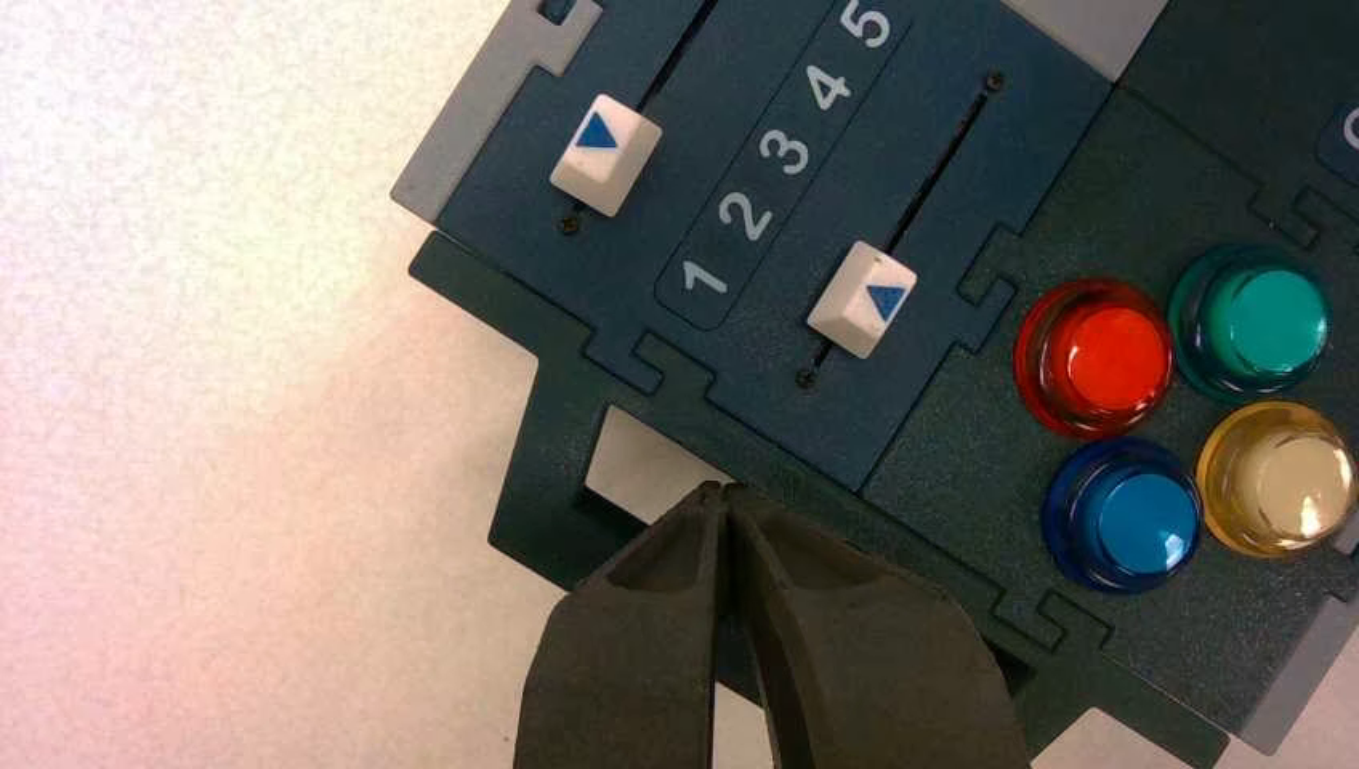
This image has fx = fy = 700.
What does the top switch at 611,148 measure across? Roughly 1.4 cm.
So how far away from us is the top switch at 611,148 in this picture? Depth: 12.5 cm.
